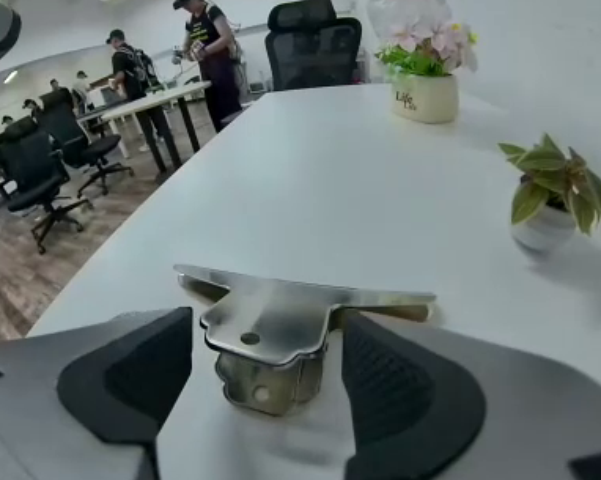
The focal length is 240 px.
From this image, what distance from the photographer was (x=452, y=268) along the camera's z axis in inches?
6.37

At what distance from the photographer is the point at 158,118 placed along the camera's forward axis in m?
1.621

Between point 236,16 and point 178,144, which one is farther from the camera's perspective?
point 236,16

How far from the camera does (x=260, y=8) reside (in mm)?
3254

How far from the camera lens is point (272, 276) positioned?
0.567 feet

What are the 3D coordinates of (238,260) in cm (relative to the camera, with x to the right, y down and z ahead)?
(-4.8, 1.7, 18.5)

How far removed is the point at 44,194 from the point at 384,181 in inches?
91.44

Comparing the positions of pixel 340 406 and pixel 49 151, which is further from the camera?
pixel 49 151

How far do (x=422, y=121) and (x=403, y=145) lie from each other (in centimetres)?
10.9

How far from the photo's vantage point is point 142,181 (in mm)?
2049

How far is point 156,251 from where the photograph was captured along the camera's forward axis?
0.647ft

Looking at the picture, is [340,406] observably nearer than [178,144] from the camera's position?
Yes

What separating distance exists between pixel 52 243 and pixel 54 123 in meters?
1.213

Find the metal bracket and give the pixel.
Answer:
(276, 337)

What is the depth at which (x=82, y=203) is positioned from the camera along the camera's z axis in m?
1.668

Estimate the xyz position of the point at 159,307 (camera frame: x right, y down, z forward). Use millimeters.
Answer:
(-100, 53, 155)

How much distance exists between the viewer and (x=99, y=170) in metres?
1.961

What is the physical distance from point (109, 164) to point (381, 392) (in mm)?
3502
